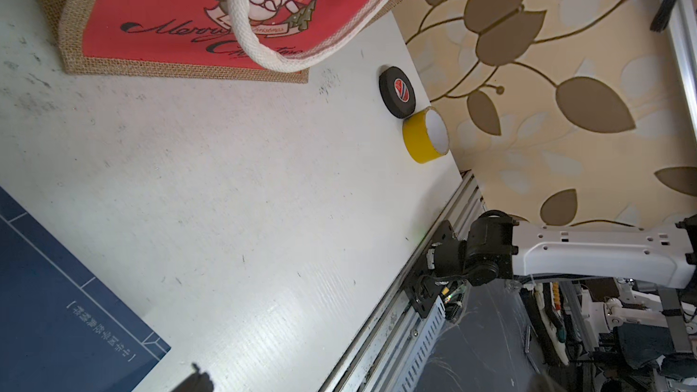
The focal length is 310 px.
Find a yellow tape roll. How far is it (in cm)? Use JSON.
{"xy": [425, 135], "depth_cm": 55.9}
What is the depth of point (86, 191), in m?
0.243
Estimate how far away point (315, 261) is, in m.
0.386
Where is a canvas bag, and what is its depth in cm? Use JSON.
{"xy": [180, 4], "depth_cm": 23.5}
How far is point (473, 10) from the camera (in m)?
0.637
